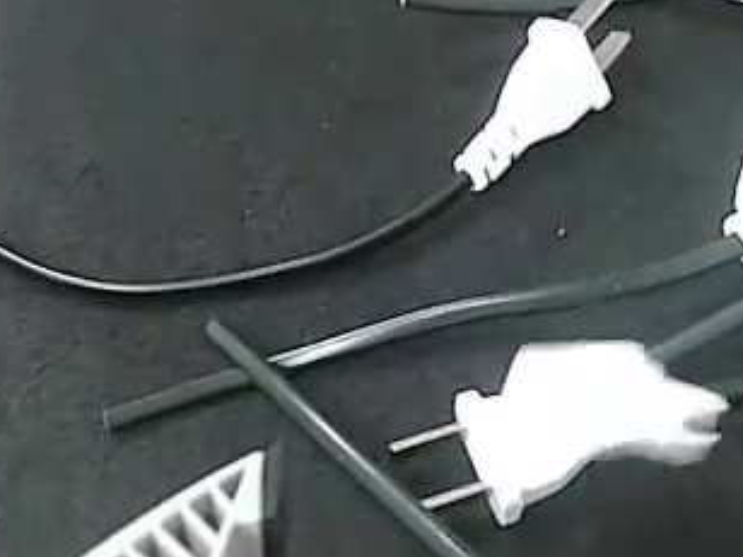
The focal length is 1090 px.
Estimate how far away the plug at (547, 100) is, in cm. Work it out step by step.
Real size ≈ 2.0 cm
Edge pixels: (517, 56), (567, 128)
Apparent size = √((567 - 517)² + (128 - 56)²) = 88 px
Depth = focal length × real size / apparent size = 1090 × 2.0 / 88 = 24.8 cm
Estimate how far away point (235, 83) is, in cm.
27.6
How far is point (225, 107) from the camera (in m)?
0.272
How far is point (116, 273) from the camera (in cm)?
25.0
